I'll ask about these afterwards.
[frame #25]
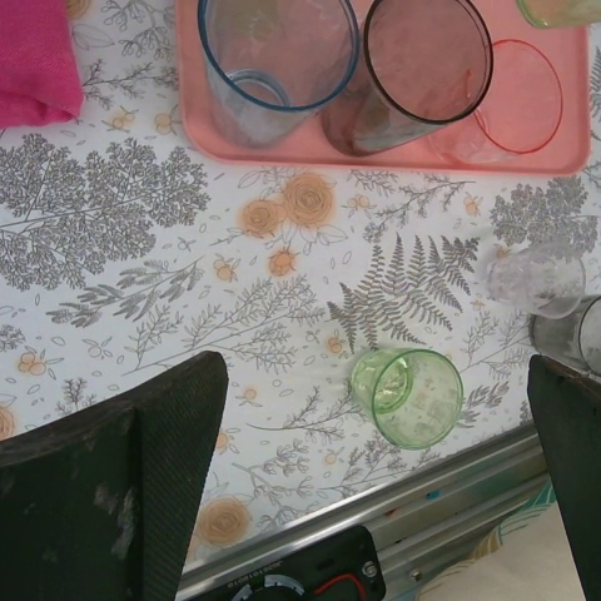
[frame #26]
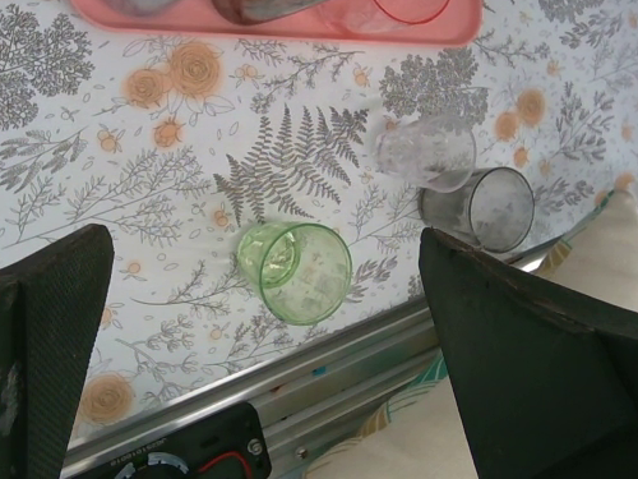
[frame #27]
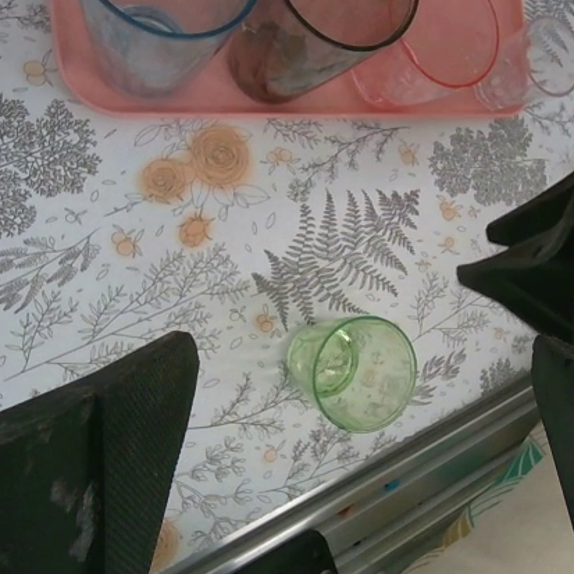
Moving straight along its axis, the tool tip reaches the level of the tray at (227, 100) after 257 mm.
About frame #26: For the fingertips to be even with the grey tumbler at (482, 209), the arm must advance 165 mm.
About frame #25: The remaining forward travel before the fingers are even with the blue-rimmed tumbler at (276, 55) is 274 mm.
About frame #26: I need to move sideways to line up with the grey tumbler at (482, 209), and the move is 182 mm to the right.
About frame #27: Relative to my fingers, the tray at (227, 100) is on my left.
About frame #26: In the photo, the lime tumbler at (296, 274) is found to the right of the gripper.
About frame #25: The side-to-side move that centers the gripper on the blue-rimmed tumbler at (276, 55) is 72 mm to the left.
